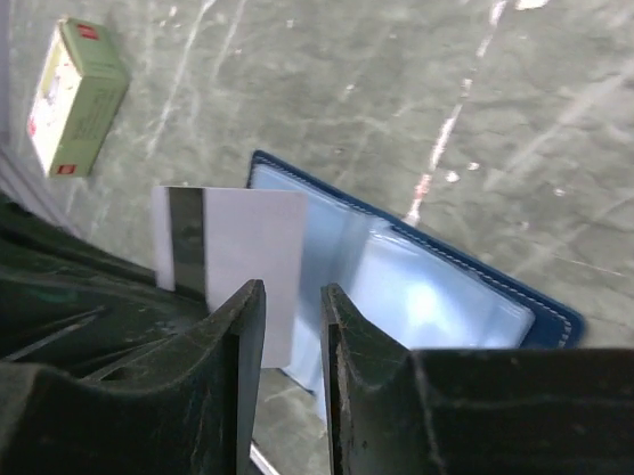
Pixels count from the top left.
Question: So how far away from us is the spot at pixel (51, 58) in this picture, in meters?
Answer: I'd estimate 0.309 m.

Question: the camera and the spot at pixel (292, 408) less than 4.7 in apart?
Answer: no

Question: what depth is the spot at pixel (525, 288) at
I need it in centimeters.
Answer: The spot at pixel (525, 288) sits about 15.0 cm away.

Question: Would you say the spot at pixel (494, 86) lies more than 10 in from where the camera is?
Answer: no

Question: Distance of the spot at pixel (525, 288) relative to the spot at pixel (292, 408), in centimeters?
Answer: Somewhere around 14.4 cm.

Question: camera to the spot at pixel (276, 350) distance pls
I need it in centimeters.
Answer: It's roughly 19.1 cm from the lens.

